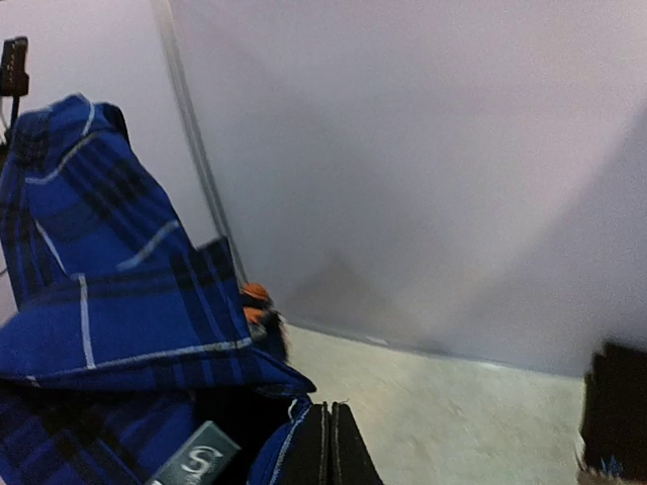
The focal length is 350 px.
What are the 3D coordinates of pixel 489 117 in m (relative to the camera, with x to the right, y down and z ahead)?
(0.232, -0.175, 0.429)

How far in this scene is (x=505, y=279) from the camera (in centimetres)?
52.7

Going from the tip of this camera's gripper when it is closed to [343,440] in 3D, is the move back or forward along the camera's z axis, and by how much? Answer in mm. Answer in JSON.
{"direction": "back", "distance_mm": 22}

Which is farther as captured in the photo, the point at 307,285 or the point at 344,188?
the point at 307,285

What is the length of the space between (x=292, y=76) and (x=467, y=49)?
0.30 metres

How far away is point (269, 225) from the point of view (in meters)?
0.78

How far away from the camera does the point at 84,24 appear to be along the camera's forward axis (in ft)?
1.63

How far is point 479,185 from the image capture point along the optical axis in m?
0.48

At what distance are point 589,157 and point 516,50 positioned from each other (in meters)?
0.18

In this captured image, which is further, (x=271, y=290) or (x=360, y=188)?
(x=271, y=290)

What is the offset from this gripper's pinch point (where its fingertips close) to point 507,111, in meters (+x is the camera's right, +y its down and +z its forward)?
(0.252, -0.233, 0.316)

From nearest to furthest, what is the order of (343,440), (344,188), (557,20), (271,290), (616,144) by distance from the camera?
(343,440)
(557,20)
(616,144)
(344,188)
(271,290)

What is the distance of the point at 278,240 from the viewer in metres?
0.78

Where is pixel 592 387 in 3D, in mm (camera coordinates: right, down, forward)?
(436, 238, 409)

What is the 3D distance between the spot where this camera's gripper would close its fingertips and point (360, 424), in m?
0.54

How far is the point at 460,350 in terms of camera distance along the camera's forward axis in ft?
2.12

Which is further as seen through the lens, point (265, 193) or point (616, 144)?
point (265, 193)

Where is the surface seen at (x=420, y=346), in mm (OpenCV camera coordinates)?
(204, 225, 700)

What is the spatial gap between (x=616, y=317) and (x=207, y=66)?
93.1 centimetres

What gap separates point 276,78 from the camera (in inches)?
22.98

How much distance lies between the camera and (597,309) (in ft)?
1.47

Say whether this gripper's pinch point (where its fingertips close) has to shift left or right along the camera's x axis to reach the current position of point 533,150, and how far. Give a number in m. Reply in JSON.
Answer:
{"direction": "right", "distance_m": 0.291}

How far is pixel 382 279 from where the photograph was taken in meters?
0.67

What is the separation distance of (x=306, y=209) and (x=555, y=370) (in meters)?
0.60

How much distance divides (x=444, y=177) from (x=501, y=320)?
287 millimetres

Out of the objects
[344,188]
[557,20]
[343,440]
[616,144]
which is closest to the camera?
[343,440]

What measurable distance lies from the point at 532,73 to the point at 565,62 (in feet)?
0.17
